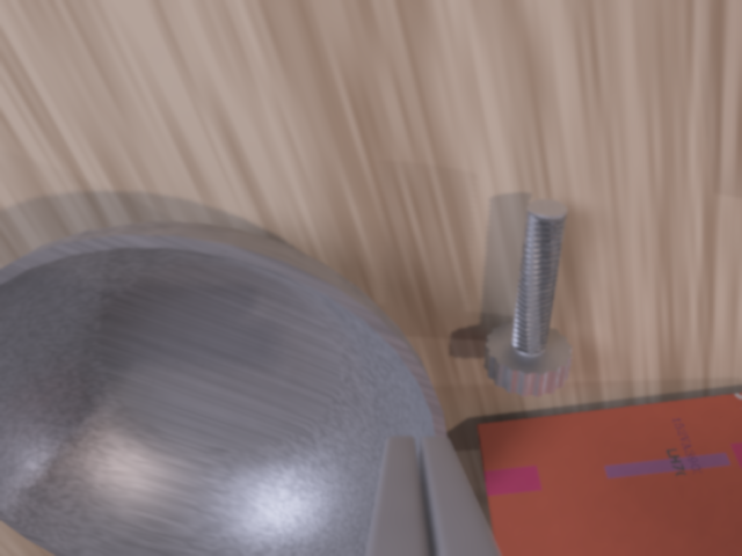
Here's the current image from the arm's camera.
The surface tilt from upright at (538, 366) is 0 deg.
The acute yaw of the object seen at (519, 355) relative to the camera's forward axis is 3 deg.
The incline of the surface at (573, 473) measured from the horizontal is 76 deg.
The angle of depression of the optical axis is 56 deg.
